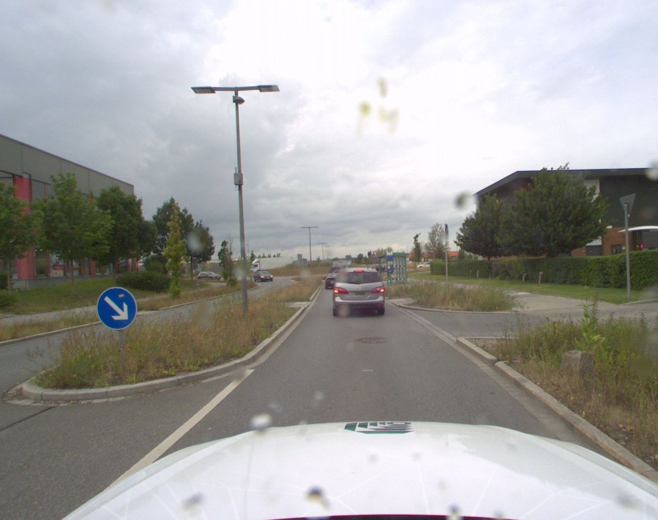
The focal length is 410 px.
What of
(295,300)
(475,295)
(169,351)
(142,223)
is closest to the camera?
(169,351)

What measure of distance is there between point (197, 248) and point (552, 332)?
162 feet

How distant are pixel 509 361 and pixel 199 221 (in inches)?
2052

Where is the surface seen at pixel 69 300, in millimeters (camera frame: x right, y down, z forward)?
(-15795, 2480, 27137)

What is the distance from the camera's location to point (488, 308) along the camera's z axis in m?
13.0

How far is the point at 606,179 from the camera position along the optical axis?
3644 cm

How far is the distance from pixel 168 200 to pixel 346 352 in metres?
42.9

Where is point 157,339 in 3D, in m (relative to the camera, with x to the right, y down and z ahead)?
(-3.05, 1.43, 7.77)

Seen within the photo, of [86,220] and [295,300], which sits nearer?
[295,300]

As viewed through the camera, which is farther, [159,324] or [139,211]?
[139,211]

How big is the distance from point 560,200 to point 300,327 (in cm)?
1659

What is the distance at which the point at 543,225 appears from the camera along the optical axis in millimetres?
19901

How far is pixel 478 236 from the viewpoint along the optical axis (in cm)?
3061

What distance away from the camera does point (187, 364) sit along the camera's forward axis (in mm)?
6366

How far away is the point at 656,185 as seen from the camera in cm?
3616

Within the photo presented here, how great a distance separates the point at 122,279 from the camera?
36828 mm

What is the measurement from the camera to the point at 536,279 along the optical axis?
23103 mm

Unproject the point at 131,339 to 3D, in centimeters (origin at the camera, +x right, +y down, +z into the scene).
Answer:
(-366, 149, 813)

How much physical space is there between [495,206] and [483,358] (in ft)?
93.4

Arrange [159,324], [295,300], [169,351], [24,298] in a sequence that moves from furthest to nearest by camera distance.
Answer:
[24,298] > [295,300] > [159,324] > [169,351]

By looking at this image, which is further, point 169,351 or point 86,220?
point 86,220

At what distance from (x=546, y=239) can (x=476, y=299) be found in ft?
30.6

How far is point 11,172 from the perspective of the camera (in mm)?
34074
